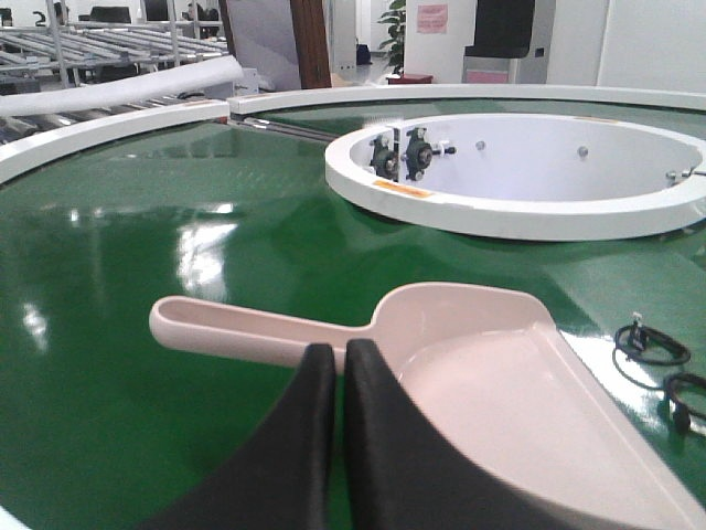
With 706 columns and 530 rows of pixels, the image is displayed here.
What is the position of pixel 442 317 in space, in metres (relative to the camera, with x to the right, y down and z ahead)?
(0.079, 0.057, 0.409)

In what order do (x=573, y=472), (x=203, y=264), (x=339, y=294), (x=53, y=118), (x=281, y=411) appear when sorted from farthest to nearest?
(x=53, y=118) > (x=203, y=264) > (x=339, y=294) > (x=573, y=472) > (x=281, y=411)

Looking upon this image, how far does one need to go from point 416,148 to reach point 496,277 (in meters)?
0.57

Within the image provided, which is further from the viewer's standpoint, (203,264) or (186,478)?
(203,264)

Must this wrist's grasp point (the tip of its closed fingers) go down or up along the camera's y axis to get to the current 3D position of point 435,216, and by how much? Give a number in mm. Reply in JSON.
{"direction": "up", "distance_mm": 58}

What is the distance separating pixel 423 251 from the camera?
58.6 centimetres

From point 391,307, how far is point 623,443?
157mm

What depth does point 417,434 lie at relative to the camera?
0.08 metres

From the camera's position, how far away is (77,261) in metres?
0.57

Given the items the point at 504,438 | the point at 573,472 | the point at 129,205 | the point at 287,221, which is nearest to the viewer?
the point at 573,472

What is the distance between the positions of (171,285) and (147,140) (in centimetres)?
68.6

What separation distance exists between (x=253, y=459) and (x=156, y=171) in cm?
88.2

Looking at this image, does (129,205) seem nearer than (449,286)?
No

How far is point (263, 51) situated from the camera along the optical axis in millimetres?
2071

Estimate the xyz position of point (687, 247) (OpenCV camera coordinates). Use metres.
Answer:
(0.369, 0.007, 0.577)

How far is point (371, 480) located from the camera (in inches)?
2.99

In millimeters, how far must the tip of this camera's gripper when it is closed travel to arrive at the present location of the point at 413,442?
44

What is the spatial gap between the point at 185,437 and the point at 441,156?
2.869ft

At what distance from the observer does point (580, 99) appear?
1517mm

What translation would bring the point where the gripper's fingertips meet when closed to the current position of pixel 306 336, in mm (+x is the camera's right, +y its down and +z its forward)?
(-18, 23, 186)

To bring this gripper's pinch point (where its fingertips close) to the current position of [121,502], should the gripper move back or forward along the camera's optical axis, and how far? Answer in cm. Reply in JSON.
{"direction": "forward", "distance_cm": 17.0}

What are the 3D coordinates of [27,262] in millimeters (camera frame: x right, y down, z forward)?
(-324, 22, 573)

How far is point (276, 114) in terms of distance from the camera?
4.579ft

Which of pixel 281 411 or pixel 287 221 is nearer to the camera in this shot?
pixel 281 411

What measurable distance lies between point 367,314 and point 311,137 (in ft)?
2.43

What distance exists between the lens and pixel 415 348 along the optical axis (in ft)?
1.31

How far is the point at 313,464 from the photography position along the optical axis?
7.3cm
